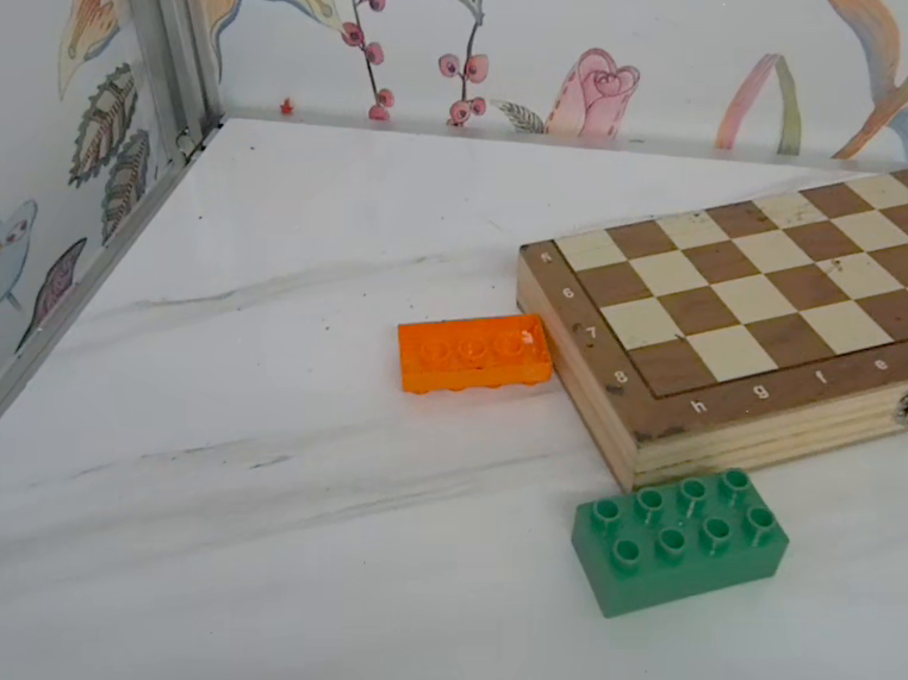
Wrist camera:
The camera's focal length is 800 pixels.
(1) Locate a green brick with one point.
Solution: x=679, y=540
(2) Locate an orange brick with one point.
Solution: x=474, y=353
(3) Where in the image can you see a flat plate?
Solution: can't see any flat plate
(4) Find the folded wooden chessboard and give the pixel.
Solution: x=850, y=311
